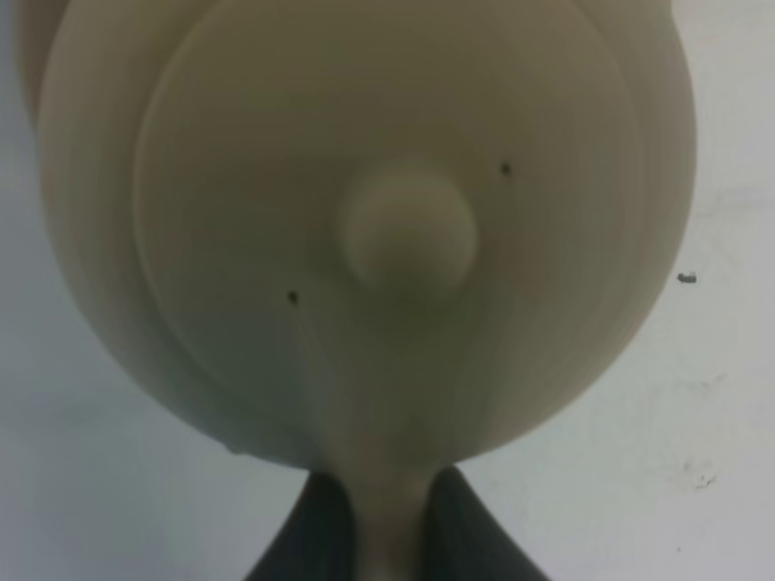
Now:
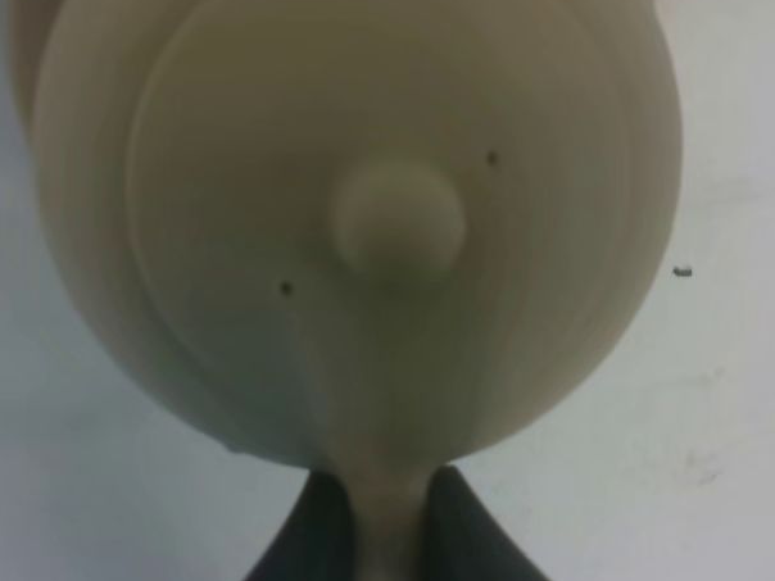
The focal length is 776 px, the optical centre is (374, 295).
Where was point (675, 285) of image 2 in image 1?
[680, 292]
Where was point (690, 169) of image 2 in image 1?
[700, 177]
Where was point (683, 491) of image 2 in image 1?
[679, 496]
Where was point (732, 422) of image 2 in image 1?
[730, 429]
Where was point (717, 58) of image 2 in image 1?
[731, 67]
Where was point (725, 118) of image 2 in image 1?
[736, 127]
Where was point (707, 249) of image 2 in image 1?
[713, 257]
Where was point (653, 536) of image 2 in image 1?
[648, 539]
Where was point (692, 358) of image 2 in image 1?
[693, 364]
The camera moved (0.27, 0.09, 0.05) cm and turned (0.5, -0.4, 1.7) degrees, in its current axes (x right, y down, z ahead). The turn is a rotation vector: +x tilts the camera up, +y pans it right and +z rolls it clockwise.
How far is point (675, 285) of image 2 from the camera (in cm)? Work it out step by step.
Match in image 1: (680, 292)
Lens distortion: small
Without the rotation = (680, 292) rotated by (-0.5, 0.4, -1.7) degrees = (686, 290)
Disparity in x = 686 − 675 = 11 px
Pixels from centre = 686 − 374 = 312 px
Depth = (focal length × move right − pixels from centre × move ahead) ÷ disparity = (776 × 0.27 − 312 × 0.05) ÷ 11 = (209.52 − 15.6) ÷ 11 = 193.92 ÷ 11 = 17.6 cm
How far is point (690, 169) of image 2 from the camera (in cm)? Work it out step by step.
Match in image 1: (700, 177)
Lens distortion: small
Without the rotation = (700, 177) rotated by (-0.5, 0.4, -1.7) degrees = (702, 174)
Disparity in x = 702 − 690 = 12 px
Pixels from centre = 702 − 374 = 328 px
Depth = (focal length × move right − pixels from centre × move ahead) ÷ disparity = (776 × 0.27 − 328 × 0.05) ÷ 12 = (209.52 − 16.4) ÷ 12 = 193.12 ÷ 12 = 16.1 cm
